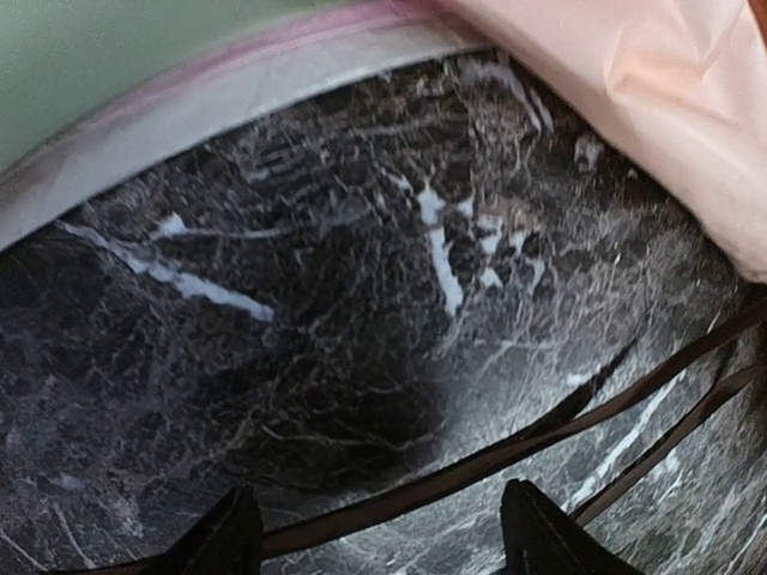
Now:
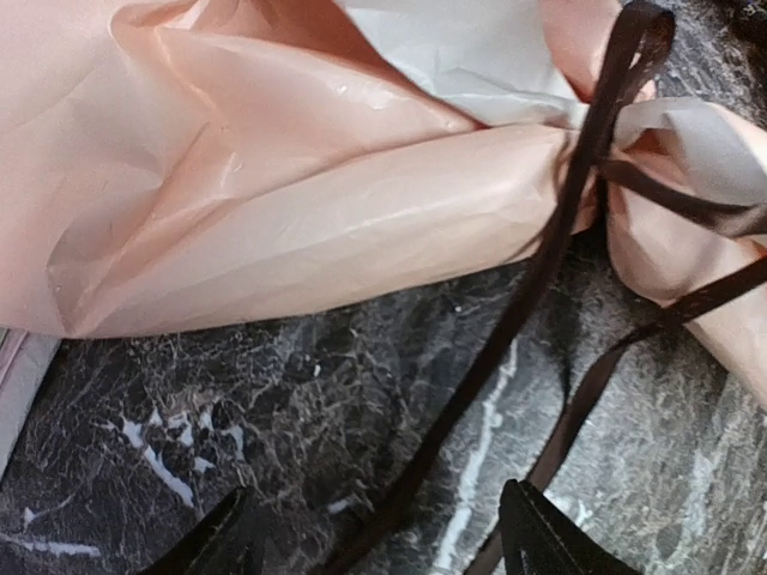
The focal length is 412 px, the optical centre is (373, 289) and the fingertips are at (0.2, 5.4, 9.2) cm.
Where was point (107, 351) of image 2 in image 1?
[442, 113]
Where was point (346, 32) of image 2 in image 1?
out of view
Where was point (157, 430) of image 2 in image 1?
[462, 219]
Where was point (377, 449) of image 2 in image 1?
[621, 347]
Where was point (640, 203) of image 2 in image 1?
out of view
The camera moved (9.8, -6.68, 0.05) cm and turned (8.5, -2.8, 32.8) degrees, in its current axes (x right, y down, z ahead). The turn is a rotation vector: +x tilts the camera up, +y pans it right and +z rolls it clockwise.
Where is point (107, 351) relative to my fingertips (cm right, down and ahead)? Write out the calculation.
Same point in image 1: (442, 113)
Lens distortion: too large to triangulate
Depth by eye ≈ 13.0 cm
Right of the camera ≈ -9.9 cm
Down from the camera ≈ 2.3 cm
From the fingertips = (right, down, depth) - fingertips = (-9.9, 2.3, 13.0) - (0.2, 5.4, 9.2) = (-10.1, -3.1, 3.8) cm
Between the fingers? no
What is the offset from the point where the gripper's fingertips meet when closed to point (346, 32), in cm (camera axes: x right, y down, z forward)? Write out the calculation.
Same point in image 1: out of view, so can't triangulate
Depth by eye ≈ 8.3 cm
Right of the camera ≈ -0.6 cm
Down from the camera ≈ -5.9 cm
From the fingertips = (right, down, depth) - fingertips = (-0.6, -5.9, 8.3) - (0.2, 5.4, 9.2) = (-0.8, -11.3, -0.9) cm
Between the fingers? no
